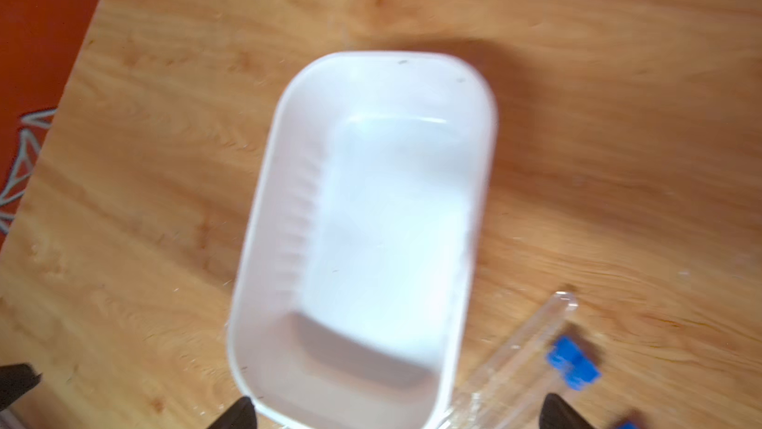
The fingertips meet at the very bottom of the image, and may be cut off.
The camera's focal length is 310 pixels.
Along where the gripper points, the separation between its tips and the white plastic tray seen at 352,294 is 162 millimeters.
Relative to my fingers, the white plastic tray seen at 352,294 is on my left.
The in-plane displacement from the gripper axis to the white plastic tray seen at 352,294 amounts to 44 millimeters to the left and 80 millimeters down.
